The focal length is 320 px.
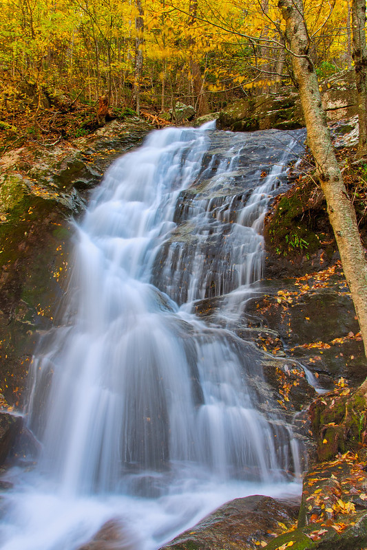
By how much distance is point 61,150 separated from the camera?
9.37 metres

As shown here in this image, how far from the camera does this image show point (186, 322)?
5.73m

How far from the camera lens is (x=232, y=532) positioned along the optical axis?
266cm

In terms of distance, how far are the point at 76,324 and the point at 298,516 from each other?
4.23 m

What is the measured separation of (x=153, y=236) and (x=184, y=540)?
21.1ft

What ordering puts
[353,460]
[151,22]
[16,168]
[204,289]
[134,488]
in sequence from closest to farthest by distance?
[353,460] < [134,488] < [151,22] < [204,289] < [16,168]

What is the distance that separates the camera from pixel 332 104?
10.0 metres

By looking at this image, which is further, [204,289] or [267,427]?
[204,289]

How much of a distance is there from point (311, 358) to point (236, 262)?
262 centimetres

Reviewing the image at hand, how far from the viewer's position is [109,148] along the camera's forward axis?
10.8 metres

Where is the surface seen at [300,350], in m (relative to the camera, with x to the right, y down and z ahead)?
(1.81, 1.18, 4.96)

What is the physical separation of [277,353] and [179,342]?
5.00ft

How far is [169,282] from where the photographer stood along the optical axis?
6.95 m

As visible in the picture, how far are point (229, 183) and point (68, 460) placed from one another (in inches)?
293

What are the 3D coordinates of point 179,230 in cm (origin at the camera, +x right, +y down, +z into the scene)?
(-10, -111, 802)

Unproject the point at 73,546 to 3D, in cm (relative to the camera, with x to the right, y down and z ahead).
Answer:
(-107, 264, 311)

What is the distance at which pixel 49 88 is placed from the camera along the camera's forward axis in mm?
12812

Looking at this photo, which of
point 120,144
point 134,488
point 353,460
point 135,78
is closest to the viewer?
point 353,460

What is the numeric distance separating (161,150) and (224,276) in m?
6.67

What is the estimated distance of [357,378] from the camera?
446 cm

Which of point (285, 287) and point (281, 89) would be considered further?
point (281, 89)

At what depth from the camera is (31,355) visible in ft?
16.7

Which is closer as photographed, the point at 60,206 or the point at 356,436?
the point at 356,436
